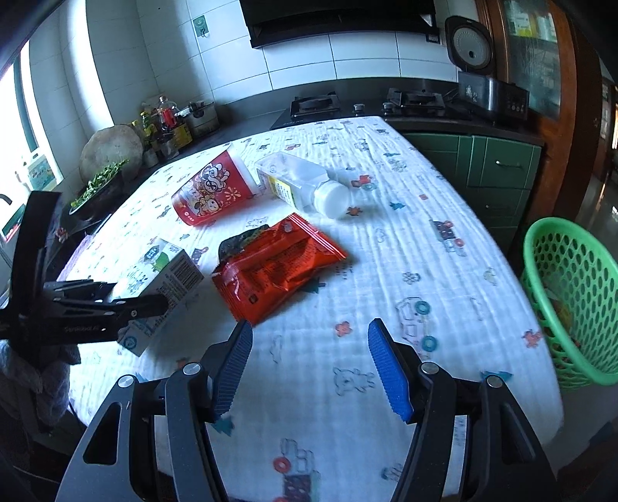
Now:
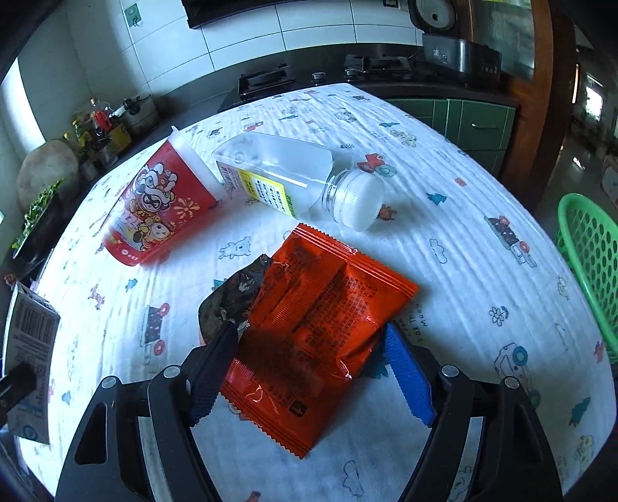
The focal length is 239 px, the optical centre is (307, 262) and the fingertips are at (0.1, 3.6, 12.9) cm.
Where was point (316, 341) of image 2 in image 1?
[277, 268]
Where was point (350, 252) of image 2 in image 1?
[314, 230]
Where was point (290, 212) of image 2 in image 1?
[294, 205]
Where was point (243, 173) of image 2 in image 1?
[271, 178]
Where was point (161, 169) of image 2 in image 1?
[220, 167]
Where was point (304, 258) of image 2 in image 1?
[287, 229]
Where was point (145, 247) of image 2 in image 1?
[200, 213]
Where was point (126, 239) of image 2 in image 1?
[189, 206]
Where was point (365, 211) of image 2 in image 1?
[332, 205]
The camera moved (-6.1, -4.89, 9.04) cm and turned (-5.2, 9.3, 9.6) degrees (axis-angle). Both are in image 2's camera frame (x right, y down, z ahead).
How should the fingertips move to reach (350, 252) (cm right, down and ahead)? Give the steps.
Same point in image 1: (314, 230)
Lens distortion: small
Corrected for the turn = (314, 230) rotated by (5.2, -9.3, -9.6) degrees = (267, 210)
Shift in x = 267 - 350 = -83 px
Pixels from centre = 267 - 307 = -40 px
Depth = (focal length · move right - pixels from centre · move ahead) / shift = (239 · (-6.1) - (-40) · 9.04) / (-83) = (-1457.9 - (-361.6)) / (-83) = -1096.3 / (-83) = 13.2 cm
Right of the camera = (x - centre x) · depth / focal length = (350 - 307) · 13.2 / 239 = 2.4 cm
Down from the camera = (y - centre y) · depth / focal length = (252 - 262) · 13.2 / 239 = -0.6 cm
Offset = (right, down, depth) - fingertips = (2.4, -0.6, 13.2) - (0.1, 3.6, 12.9) = (2.3, -4.2, 0.3) cm
If I closed now, would that point be between the fingertips? no
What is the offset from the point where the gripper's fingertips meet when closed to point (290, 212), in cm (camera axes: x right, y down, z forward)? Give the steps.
Same point in image 1: (294, 205)
Lens distortion: small
Corrected for the turn = (294, 205) rotated by (5.2, -9.3, -9.6) degrees = (242, 186)
Shift in x = 242 - 290 = -48 px
Pixels from centre = 242 - 307 = -65 px
Depth = (focal length · move right - pixels from centre · move ahead) / shift = (239 · (-6.1) - (-65) · 9.04) / (-48) = (-1457.9 - (-587.6)) / (-48) = -870.3 / (-48) = 18.1 cm
Right of the camera = (x - centre x) · depth / focal length = (290 - 307) · 18.1 / 239 = -1.3 cm
Down from the camera = (y - centre y) · depth / focal length = (212 - 262) · 18.1 / 239 = -3.8 cm
Offset = (right, down, depth) - fingertips = (-1.3, -3.8, 18.1) - (0.1, 3.6, 12.9) = (-1.4, -7.4, 5.2) cm
If I closed now, would that point be between the fingertips? no
